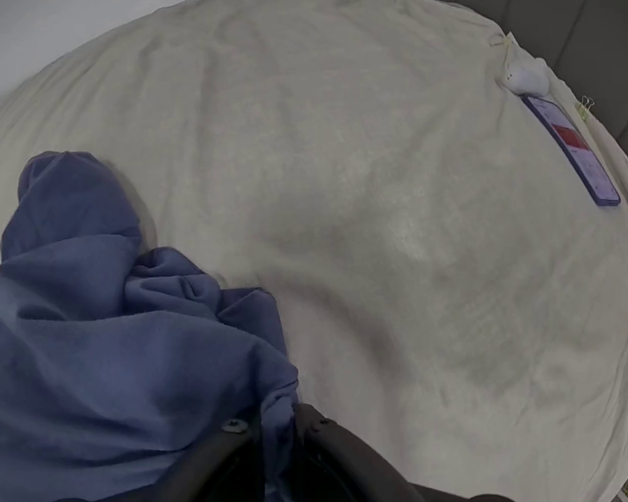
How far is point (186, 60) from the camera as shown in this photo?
0.26m

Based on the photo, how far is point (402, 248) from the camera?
155mm

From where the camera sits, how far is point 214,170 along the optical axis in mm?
175

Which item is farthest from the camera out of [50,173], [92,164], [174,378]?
[92,164]

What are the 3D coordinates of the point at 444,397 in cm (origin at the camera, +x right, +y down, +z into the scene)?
(6.8, 7.1, 11.8)

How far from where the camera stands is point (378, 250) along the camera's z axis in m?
0.15

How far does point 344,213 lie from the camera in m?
0.16

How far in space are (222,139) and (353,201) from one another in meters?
0.11

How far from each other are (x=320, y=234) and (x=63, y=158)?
0.17 metres

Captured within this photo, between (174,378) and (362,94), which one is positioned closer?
(174,378)

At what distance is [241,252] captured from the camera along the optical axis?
0.486 ft

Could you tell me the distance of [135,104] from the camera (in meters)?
0.22

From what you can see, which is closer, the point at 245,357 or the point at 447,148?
the point at 245,357

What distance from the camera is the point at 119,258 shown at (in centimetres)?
12.2

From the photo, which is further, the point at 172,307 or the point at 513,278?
the point at 513,278

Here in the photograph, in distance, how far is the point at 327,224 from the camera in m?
0.16

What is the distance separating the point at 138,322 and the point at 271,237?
8.3 centimetres

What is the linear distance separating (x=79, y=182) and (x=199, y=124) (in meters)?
0.10

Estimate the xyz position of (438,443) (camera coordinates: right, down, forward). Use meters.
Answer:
(0.065, 0.092, 0.108)

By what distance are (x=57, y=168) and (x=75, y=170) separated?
1.3 cm

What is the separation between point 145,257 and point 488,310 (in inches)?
7.90

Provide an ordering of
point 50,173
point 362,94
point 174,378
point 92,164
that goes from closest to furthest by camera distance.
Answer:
1. point 174,378
2. point 50,173
3. point 92,164
4. point 362,94

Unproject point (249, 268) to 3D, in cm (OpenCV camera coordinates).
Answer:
(-3.4, 0.9, 14.4)
